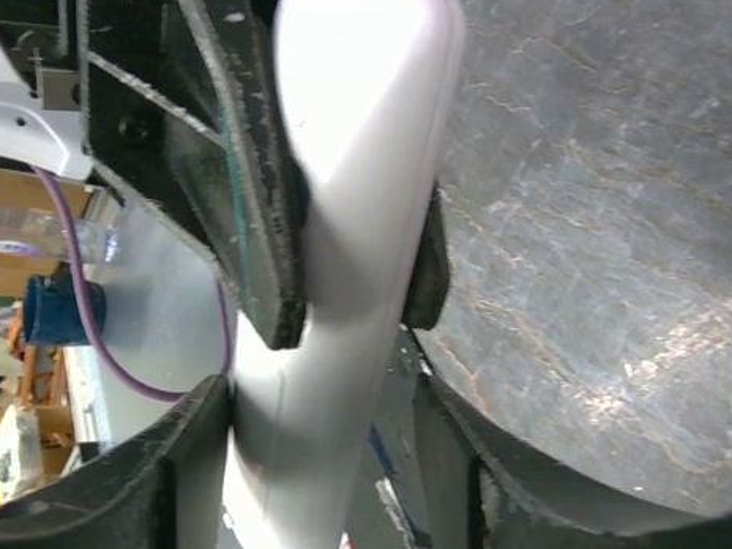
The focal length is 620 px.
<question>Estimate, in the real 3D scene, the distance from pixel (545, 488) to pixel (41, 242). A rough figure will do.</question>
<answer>Around 79 centimeters.</answer>
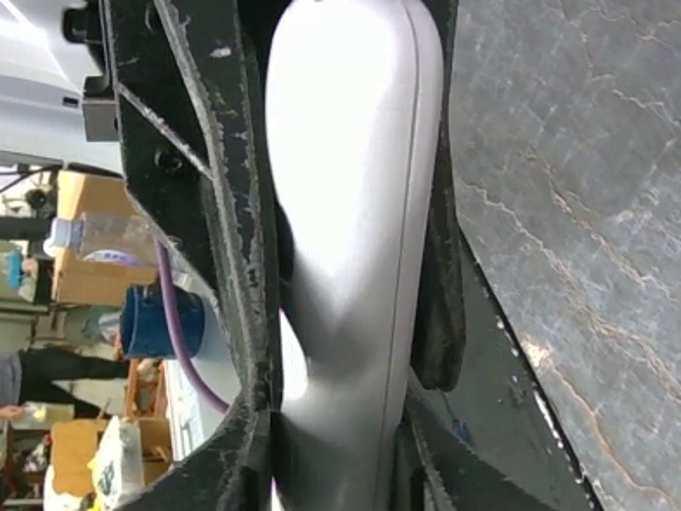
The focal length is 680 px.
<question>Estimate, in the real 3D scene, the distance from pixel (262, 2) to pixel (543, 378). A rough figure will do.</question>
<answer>Around 25 centimeters.</answer>
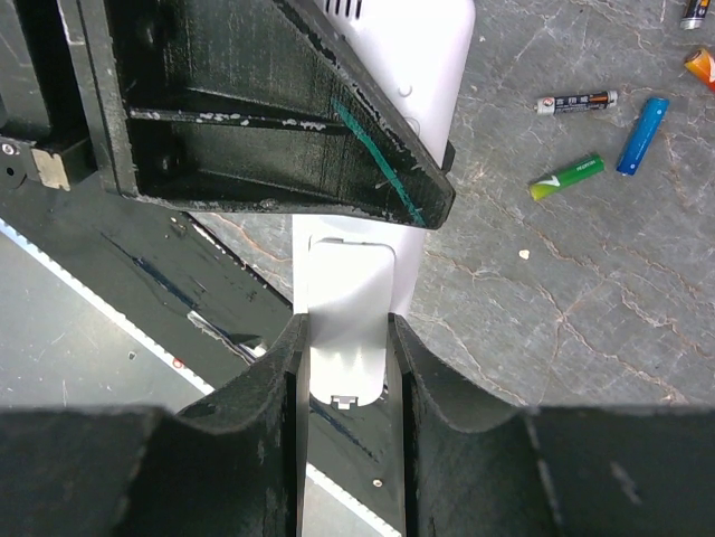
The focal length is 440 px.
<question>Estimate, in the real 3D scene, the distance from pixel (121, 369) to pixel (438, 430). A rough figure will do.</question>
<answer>Around 41 centimeters.</answer>
